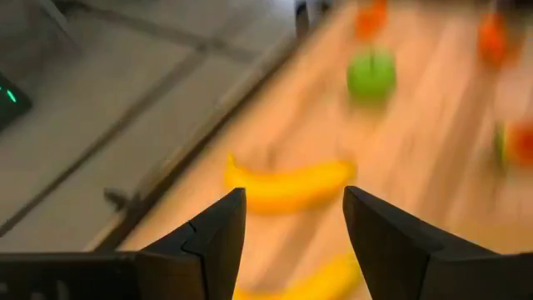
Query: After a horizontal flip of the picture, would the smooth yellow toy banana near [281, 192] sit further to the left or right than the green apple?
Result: Right
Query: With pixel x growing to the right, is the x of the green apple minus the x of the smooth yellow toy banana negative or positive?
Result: Positive
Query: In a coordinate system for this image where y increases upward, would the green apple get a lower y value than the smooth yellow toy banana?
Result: No
